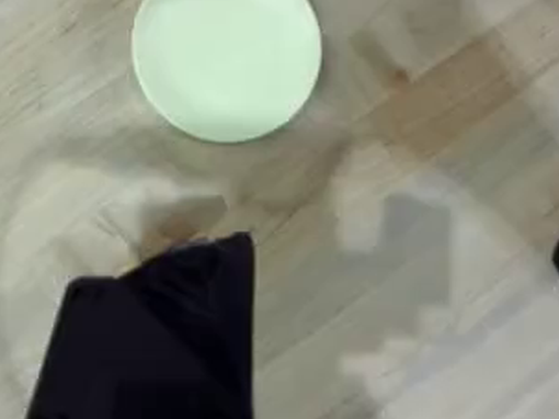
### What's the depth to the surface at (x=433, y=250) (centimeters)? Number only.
42.9

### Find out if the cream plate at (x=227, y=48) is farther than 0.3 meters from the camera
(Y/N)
Y

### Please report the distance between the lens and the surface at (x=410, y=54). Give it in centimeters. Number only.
42.7

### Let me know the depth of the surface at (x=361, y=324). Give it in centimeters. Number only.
42.2

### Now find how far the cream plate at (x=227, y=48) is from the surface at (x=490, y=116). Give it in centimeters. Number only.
17.3

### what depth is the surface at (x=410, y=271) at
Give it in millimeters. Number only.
427

